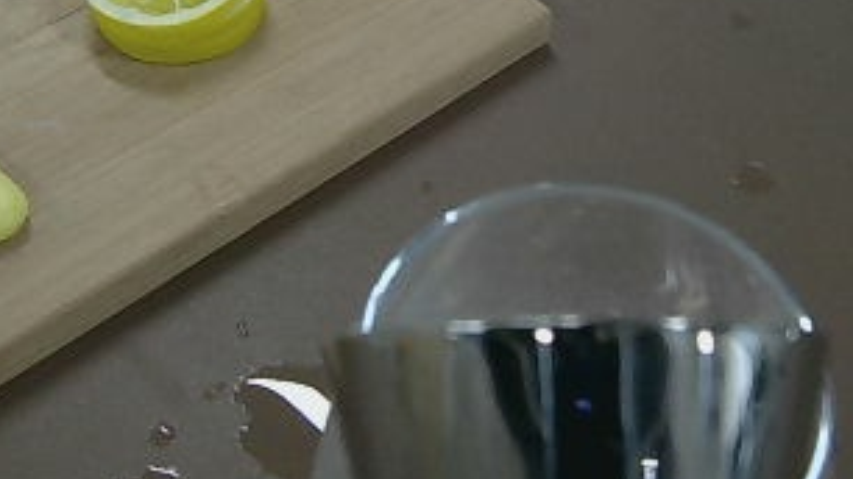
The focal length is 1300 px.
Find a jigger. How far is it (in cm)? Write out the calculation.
Location: (578, 382)
Edges: (352, 473), (809, 473)
Span in the image = 809 − 352 = 457 px
True span ≈ 4.8 cm
Distance from the camera = focal length × true span ÷ span in the image = 1300 × 4.8 ÷ 457 = 13.7 cm
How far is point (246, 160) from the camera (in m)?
0.421
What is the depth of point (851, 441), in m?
0.381
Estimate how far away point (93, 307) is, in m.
0.387
